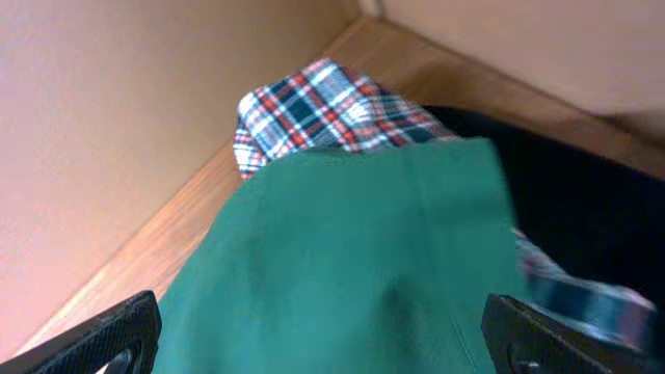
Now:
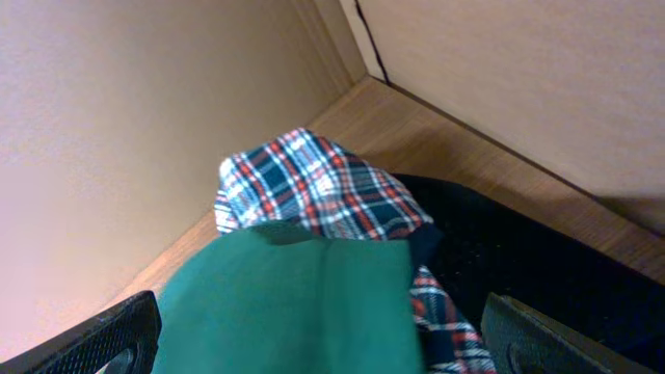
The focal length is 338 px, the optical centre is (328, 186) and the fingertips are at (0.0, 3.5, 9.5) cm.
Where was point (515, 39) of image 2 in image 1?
out of view
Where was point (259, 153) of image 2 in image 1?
[282, 86]
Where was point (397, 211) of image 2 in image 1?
[431, 133]
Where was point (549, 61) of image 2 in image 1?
out of view
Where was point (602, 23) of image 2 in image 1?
out of view
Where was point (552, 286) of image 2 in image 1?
[569, 194]
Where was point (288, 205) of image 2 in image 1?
[320, 135]
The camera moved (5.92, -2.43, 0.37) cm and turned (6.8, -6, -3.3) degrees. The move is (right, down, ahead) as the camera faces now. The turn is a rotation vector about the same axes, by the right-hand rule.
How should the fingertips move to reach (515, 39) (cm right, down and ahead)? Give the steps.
Same point in image 1: out of view, so can't triangulate
Estimated depth ≈ 24.2 cm
Right of the camera = (x − centre x) × depth ÷ focal length = (515 − 328) × 24.2 ÷ 338 = 13.4 cm
Down from the camera = (y − centre y) × depth ÷ focal length = (39 − 186) × 24.2 ÷ 338 = -10.5 cm
Offset = (right, down, depth) − fingertips = (13.4, -10.5, 24.2) − (0.0, 3.5, 9.5) = (13.4, -14.0, 14.7) cm
Between the fingers? no
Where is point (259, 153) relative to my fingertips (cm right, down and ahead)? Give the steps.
Same point in image 1: (282, 86)
Lens distortion: small
Without the rotation = (282, 86) rotated by (-6.8, 6, 3.3) degrees = (323, 128)
Disparity in x = 323 − 259 = 64 px
Pixels from centre = 323 − 328 = -5 px
Depth = (focal length × move right − pixels from centre × move ahead) ÷ disparity = (338 × 5.92 − (-5) × 0.37) ÷ 64 = (2000.96 − (-1.85)) ÷ 64 = 2002.81 ÷ 64 = 31.3 cm
Right of the camera = (x − centre x) × depth ÷ focal length = (259 − 328) × 31.3 ÷ 338 = -6.4 cm
Down from the camera = (y − centre y) × depth ÷ focal length = (153 − 186) × 31.3 ÷ 338 = -3.1 cm
Offset = (right, down, depth) − fingertips = (-6.4, -3.1, 31.3) − (0.0, 3.5, 9.5) = (-6.4, -6.6, 21.8) cm
Between the fingers? no
